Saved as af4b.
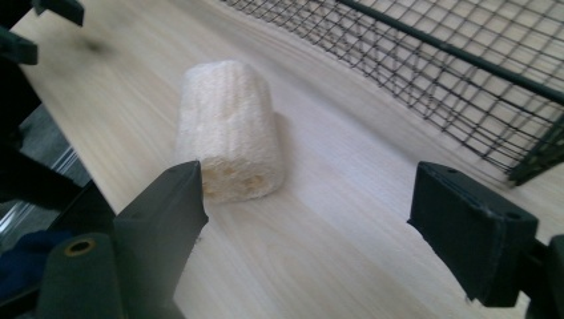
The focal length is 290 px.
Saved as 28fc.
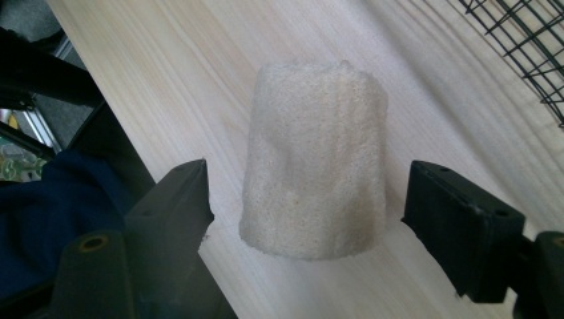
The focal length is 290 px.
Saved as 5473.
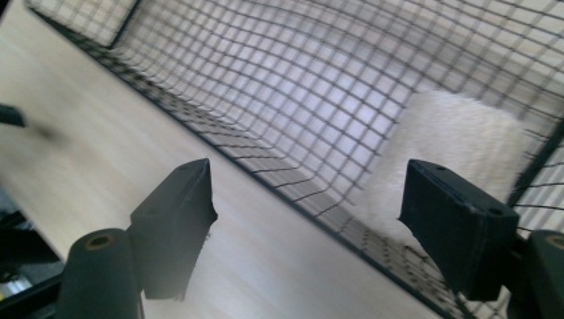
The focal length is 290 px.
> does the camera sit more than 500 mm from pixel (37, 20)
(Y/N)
N.
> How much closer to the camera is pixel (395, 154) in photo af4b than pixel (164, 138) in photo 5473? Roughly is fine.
81 mm.
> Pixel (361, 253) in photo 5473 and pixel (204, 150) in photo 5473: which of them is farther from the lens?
Pixel (204, 150) in photo 5473.
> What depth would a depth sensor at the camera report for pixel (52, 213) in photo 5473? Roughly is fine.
Around 301 mm.
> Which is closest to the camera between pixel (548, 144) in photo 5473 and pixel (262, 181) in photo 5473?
Pixel (262, 181) in photo 5473.
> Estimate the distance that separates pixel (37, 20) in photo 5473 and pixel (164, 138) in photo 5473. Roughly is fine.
Around 259 mm.
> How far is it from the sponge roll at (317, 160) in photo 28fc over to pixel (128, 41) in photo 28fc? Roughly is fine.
Around 188 mm.
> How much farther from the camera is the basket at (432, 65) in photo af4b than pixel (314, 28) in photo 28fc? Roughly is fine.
30 mm.
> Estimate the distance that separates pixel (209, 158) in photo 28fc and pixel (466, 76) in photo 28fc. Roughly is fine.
Around 155 mm.
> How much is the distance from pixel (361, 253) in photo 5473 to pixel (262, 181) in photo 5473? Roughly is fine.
Around 56 mm.
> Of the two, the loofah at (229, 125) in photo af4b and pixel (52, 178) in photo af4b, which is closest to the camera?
The loofah at (229, 125) in photo af4b.
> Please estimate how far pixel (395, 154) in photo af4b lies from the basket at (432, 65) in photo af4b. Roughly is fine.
Around 70 mm.
